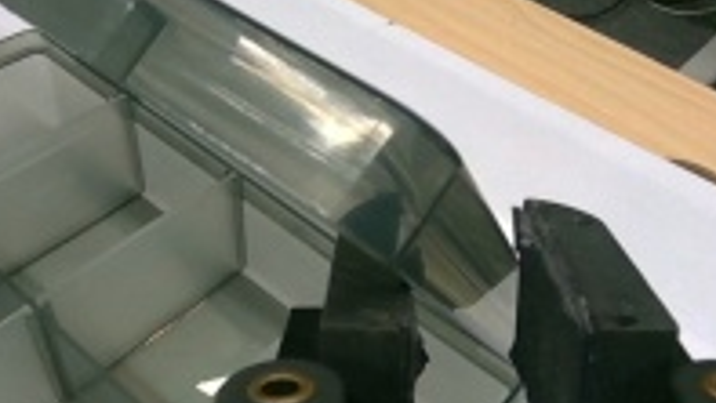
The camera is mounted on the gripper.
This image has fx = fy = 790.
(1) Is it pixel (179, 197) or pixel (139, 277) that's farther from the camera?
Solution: pixel (179, 197)
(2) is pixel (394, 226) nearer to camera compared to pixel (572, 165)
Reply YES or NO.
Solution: YES.
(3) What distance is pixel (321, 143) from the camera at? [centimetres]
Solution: 8.3
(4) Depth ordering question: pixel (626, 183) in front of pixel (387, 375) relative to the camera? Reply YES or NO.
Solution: NO.
